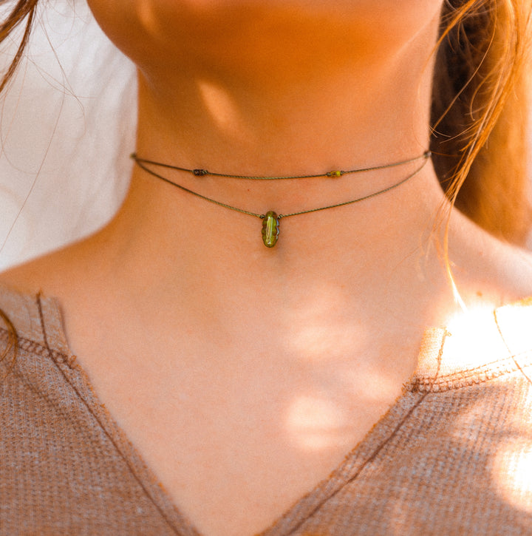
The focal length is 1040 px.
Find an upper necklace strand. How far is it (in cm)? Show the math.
Pixel: (281, 177)
Endpoints: (137, 162), (428, 155)
Span in pixels = √((428 − 137)² + (162 − 155)²) = 291 px
Real span ≈ 11.2 cm
Distance from the camera = focal length × real span ÷ span in pixels = 1040 × 11.2 ÷ 291 = 40.0 cm
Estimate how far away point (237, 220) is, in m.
0.40
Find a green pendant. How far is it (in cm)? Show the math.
Pixel: (270, 229)
Endpoints: (269, 247), (271, 210)
Span in pixels = √((271 − 269)² + (247 − 210)²) = 37 px
Real span ≈ 1.4 cm
Distance from the camera = focal length × real span ÷ span in pixels = 1040 × 1.4 ÷ 37 = 39.4 cm
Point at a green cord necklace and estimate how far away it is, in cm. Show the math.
Pixel: (273, 215)
Endpoints: (142, 168), (423, 166)
Span in pixels = √((423 − 142)² + (168 − 166)²) = 281 px
Real span ≈ 10.7 cm
Distance from the camera = focal length × real span ÷ span in pixels = 1040 × 10.7 ÷ 281 = 39.6 cm
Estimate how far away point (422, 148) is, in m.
0.42
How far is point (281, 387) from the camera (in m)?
0.39
